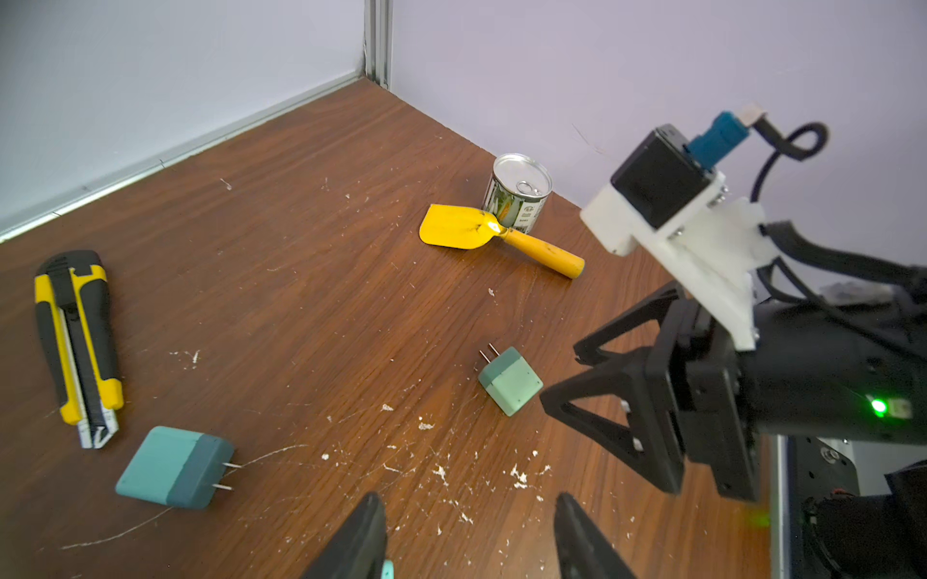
1. I need the actual distance from the teal-blue plug located at (175, 465) to the yellow trowel located at (494, 229), not the on-screen one. Round it.
33 cm.
2. For the teal-blue plug and the tin can, which is farther from the camera?
The tin can.
3. Can you estimate how wide the tin can actually is? Round it.
7 cm.
